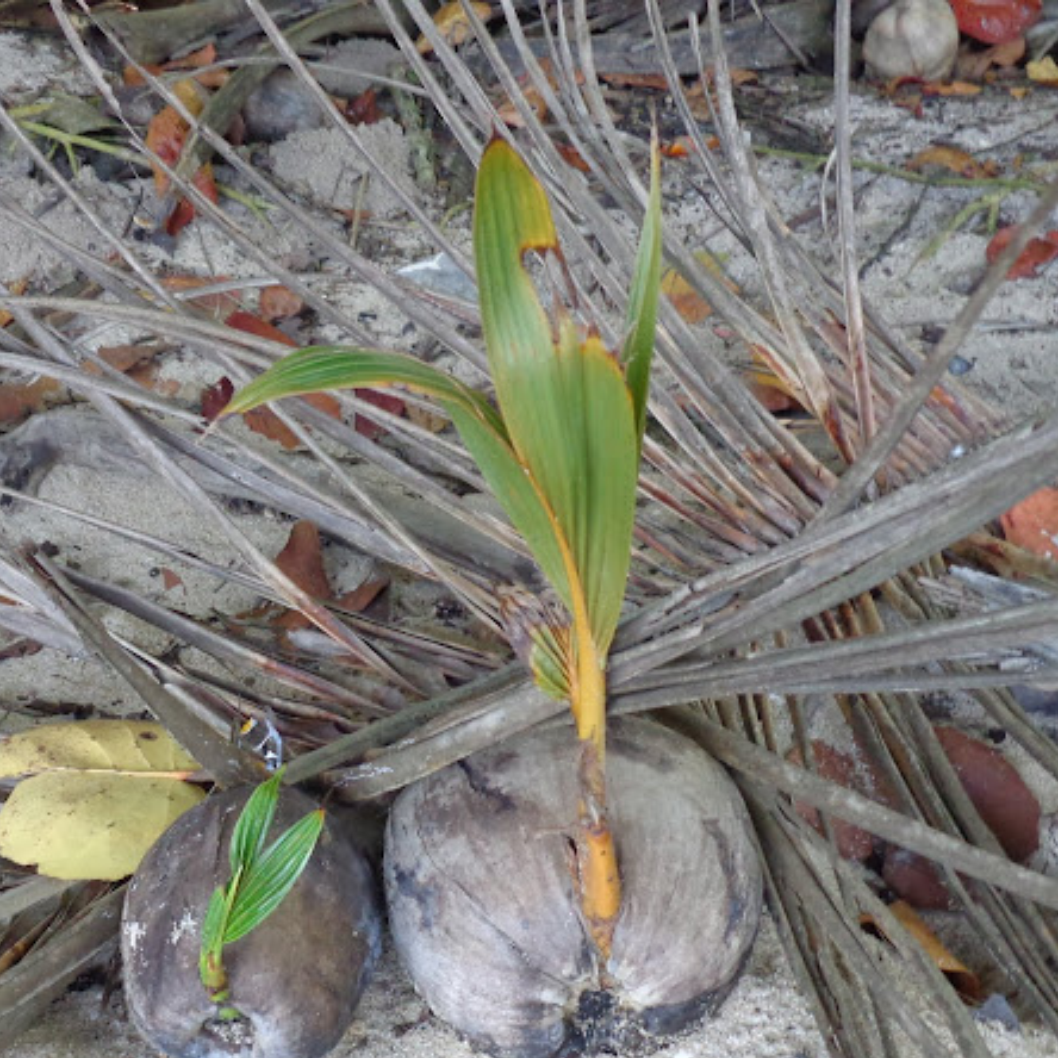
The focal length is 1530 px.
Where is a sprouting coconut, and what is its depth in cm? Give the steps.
Location: (530, 806)
Endpoints: (501, 141), (587, 1042)
Apparent size = sqrt((587 - 501)**2 + (1042 - 141)**2) = 905 px
Real size ~ 51.7 cm
Distance = focal length * real size / apparent size = 1530 * 51.7 / 905 = 87.4 cm
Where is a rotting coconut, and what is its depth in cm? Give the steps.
Location: (530, 899)
Endpoints: (391, 923), (758, 866)
Apparent size = sqrt((758 - 391)**2 + (923 - 866)**2) = 371 px
Real size ~ 21.7 cm
Distance = focal length * real size / apparent size = 1530 * 21.7 / 371 = 89.5 cm
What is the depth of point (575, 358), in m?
0.613
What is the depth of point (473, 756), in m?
0.928
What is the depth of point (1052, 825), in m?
1.063
